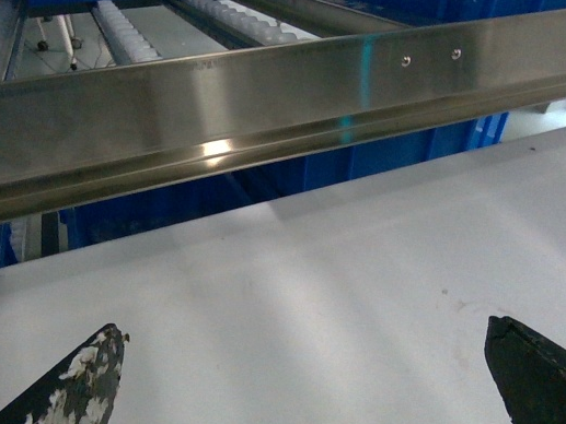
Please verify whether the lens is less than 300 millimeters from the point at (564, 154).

No

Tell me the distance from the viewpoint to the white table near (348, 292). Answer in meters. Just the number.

0.39

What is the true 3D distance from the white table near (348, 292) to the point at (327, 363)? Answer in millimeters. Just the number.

75

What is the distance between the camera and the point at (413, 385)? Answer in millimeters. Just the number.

323

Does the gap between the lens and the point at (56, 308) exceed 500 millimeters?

No

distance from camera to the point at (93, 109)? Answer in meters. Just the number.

0.30

